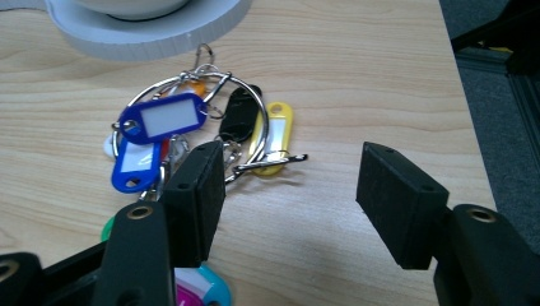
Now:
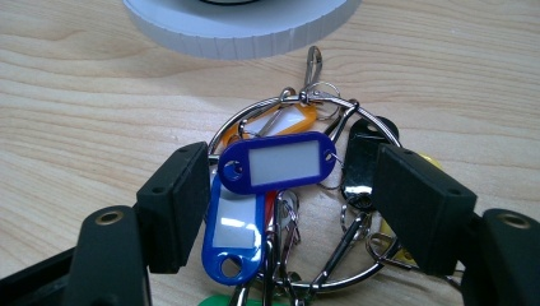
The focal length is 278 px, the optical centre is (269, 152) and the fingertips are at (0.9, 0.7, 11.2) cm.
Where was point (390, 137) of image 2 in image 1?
[255, 95]
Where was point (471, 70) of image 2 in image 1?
[321, 50]
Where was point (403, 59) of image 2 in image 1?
[273, 47]
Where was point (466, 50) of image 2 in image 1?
[319, 38]
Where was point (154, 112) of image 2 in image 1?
[83, 102]
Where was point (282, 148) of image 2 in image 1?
[166, 107]
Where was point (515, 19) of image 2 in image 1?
[355, 16]
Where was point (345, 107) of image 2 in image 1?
[221, 78]
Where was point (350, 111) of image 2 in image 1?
[224, 79]
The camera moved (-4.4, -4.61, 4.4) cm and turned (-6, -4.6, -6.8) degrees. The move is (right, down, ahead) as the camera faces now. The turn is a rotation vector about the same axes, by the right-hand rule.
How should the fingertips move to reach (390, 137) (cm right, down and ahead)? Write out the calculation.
Match in image 1: (255, 95)
Lens distortion: small
With the camera's turn undone = (255, 95) rotated by (6, 4.6, 6.8) degrees = (286, 64)
Parallax in x = 286 - 390 = -104 px
Pixels from centre = 286 - 269 = 17 px
Depth = (focal length · move right - pixels from centre · move ahead) / parallax = (278 · (-4.4) - 17 · 4.4) / (-104) = (-1223.2 - 74.8) / (-104) = -1298 / (-104) = 12.5 cm
Right of the camera = (x - centre x) · depth / focal length = (390 - 269) · 12.5 / 278 = 5.4 cm
Down from the camera = (y - centre y) · depth / focal length = (137 - 152) · 12.5 / 278 = -0.7 cm
Offset = (right, down, depth) - fingertips = (5.4, -0.7, 12.5) - (0.9, 0.7, 11.2) = (4.5, -1.4, 1.3) cm
Would the fingertips close on that exact spot? no
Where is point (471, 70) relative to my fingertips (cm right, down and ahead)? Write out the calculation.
Match in image 1: (321, 50)
Lens distortion: small
With the camera's turn undone = (321, 50) rotated by (6, 4.6, 6.8) degrees = (362, 22)
Parallax in x = 362 - 471 = -109 px
Pixels from centre = 362 - 269 = 93 px
Depth = (focal length · move right - pixels from centre · move ahead) / parallax = (278 · (-4.4) - 93 · 4.4) / (-109) = (-1223.2 - 409.2) / (-109) = -1632.4 / (-109) = 15.0 cm
Right of the camera ≈ 11.1 cm
Down from the camera ≈ -4.5 cm
Offset = (right, down, depth) - fingertips = (11.1, -4.5, 15.0) - (0.9, 0.7, 11.2) = (10.2, -5.2, 3.8) cm
Would the fingertips close on that exact spot? no
